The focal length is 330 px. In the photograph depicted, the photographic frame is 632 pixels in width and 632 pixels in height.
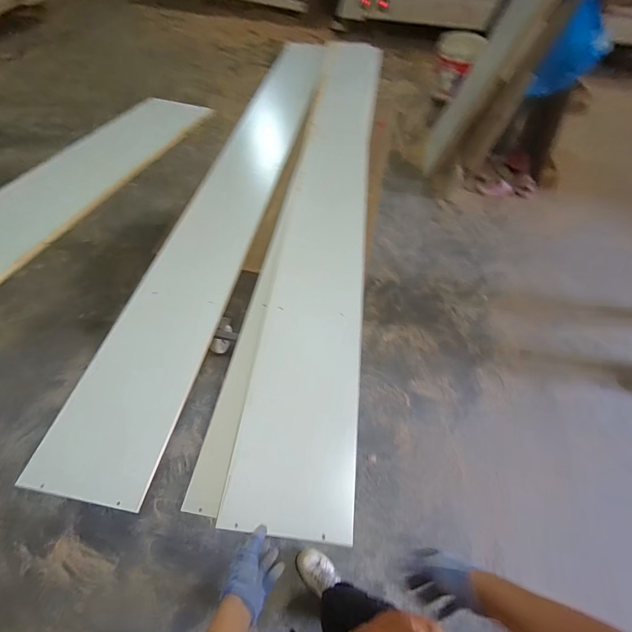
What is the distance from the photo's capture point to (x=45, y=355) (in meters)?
1.386

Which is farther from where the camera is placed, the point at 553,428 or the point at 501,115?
the point at 501,115

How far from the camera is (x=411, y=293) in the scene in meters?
1.601

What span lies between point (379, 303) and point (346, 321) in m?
0.824

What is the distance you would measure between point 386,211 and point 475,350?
2.769 ft

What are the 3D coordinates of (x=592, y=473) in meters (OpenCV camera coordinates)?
(0.955, 0.545, 1.144)

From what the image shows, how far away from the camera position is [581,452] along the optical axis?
118.4cm

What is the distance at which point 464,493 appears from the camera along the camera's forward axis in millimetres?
1139

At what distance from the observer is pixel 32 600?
1040 mm

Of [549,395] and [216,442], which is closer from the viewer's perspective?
[216,442]

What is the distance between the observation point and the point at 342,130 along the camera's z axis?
4.164 feet

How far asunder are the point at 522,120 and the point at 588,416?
1.596 meters

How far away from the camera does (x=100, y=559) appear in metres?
1.102

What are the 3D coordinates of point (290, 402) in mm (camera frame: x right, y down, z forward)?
(-54, 186, 711)

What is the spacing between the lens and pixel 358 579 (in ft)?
3.367

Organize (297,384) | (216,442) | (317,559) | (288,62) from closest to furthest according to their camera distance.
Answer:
(216,442) → (297,384) → (317,559) → (288,62)

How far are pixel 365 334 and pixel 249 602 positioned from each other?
1.114 m

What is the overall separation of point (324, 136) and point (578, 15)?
1.356m

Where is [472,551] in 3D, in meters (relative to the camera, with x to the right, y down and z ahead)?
(0.496, 0.745, 1.049)

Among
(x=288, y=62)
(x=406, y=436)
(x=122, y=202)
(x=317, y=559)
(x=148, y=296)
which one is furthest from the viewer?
(x=122, y=202)

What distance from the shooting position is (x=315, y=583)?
3.319 feet

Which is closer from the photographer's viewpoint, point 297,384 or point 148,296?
point 297,384

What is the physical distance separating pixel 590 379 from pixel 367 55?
1643 mm
